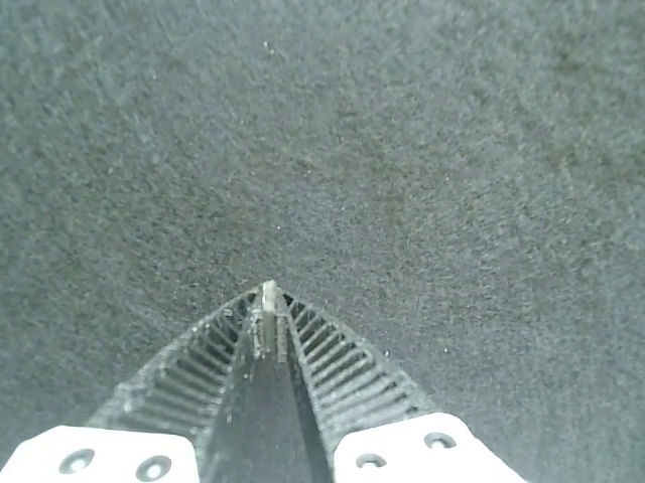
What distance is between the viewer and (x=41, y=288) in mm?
119

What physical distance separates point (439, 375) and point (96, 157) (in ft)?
0.35

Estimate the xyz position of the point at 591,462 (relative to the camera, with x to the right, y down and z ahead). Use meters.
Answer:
(0.076, 0.062, 0.128)

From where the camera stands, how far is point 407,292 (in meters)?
0.12

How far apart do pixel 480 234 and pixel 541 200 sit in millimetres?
19

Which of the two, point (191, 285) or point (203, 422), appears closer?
point (203, 422)

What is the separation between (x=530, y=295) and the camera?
12.6cm

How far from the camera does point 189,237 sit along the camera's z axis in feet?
0.39

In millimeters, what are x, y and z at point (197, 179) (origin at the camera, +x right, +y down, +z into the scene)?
(-33, -16, 120)

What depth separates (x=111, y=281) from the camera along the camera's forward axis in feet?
0.39

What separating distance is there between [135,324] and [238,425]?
0.04 meters

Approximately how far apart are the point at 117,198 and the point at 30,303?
0.04 m

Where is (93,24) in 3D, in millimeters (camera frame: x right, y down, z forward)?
(-59, -56, 118)

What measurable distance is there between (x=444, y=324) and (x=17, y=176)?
0.391 feet

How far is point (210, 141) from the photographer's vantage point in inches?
4.72

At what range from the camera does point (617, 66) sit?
0.12 metres

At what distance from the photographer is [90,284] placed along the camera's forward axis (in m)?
0.12

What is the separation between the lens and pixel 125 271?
120 mm

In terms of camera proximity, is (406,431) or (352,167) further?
(352,167)
